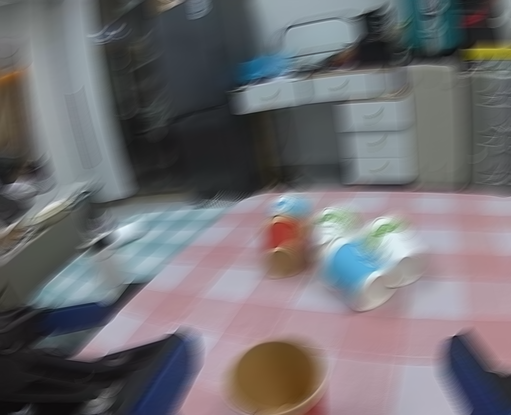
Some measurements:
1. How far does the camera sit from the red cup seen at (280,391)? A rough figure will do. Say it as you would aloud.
Twenty-six centimetres.
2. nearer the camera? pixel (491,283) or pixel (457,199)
Pixel (491,283).
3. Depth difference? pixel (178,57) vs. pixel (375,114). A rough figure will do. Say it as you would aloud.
Forty centimetres.
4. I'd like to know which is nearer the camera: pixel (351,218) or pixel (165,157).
Pixel (351,218).
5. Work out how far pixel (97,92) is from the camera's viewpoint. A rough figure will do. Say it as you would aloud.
Two hundred sixty centimetres.
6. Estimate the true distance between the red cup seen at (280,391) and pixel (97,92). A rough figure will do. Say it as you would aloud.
Three hundred six centimetres.
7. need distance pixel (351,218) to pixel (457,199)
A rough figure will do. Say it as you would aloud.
Twenty-nine centimetres.
